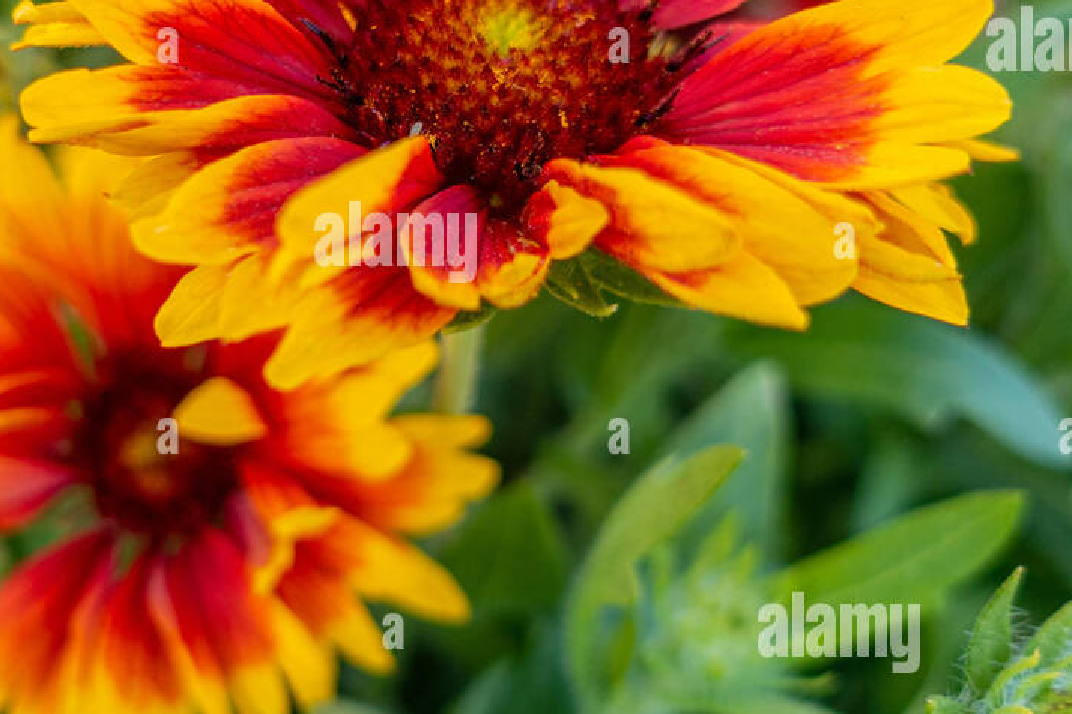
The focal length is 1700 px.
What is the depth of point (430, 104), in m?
0.132
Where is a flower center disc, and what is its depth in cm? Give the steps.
Location: (499, 72)
Edges: (343, 56), (671, 87)
Size in pixels = √((671 - 343)² + (87 - 56)²) = 329 px
Actual size ≈ 2.6 cm
Depth = focal length × actual size / size in pixels = 1700 × 2.6 / 329 = 13.4 cm
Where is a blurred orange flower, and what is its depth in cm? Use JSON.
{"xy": [152, 480], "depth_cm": 15.5}
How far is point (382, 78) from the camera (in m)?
0.133
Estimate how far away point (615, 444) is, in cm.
20.0
